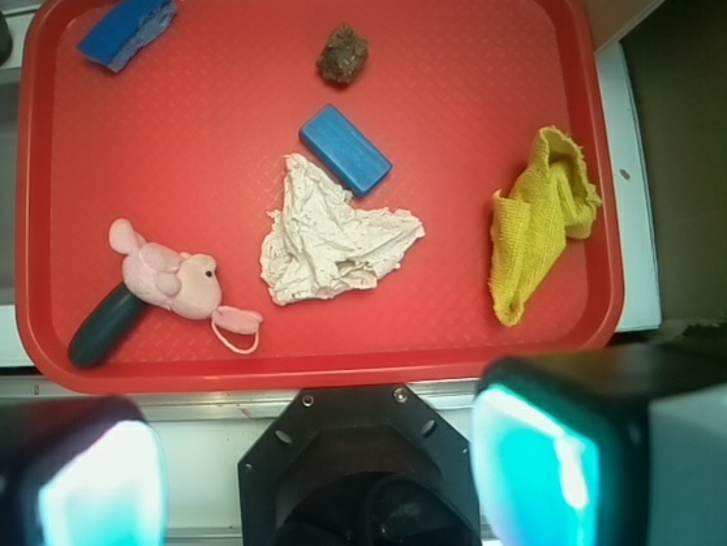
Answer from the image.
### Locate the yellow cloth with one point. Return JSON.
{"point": [541, 218]}

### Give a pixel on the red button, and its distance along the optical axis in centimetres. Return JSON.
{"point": null, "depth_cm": null}

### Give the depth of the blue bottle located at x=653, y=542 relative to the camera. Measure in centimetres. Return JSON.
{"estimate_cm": null}

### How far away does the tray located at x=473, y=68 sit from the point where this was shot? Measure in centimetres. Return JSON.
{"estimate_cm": 31.5}

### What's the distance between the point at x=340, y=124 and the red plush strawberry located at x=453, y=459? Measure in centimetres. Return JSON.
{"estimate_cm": null}

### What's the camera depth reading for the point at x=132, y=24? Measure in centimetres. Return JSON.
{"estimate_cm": 27.6}

